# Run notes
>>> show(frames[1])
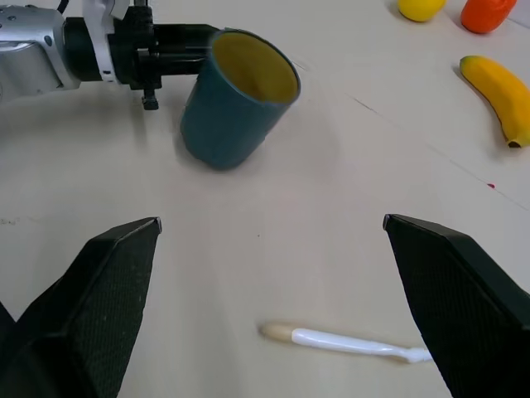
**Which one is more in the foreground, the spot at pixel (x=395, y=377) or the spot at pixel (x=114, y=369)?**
the spot at pixel (x=114, y=369)

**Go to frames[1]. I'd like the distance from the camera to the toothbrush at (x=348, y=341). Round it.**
about 26 cm

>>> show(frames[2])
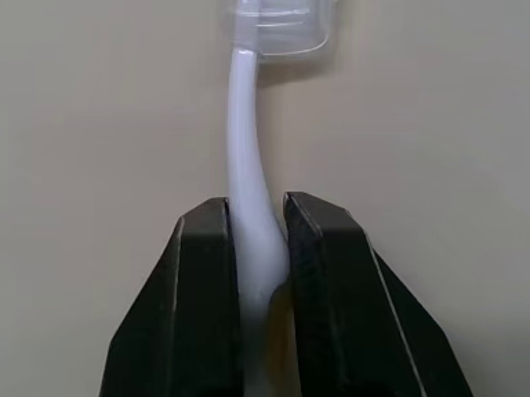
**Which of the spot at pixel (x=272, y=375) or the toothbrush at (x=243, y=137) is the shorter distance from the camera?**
the spot at pixel (x=272, y=375)

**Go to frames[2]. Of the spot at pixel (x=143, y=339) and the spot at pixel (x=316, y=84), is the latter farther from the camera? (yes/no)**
yes

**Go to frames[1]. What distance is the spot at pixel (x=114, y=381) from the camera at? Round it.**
about 7 cm

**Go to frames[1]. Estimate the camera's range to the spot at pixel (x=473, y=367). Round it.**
about 6 cm

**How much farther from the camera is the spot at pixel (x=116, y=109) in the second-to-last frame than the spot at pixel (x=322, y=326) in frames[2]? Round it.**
25 cm

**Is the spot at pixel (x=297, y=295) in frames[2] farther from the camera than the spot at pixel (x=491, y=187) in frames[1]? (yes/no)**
no

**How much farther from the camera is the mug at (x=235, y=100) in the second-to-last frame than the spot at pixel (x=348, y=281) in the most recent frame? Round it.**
16 cm

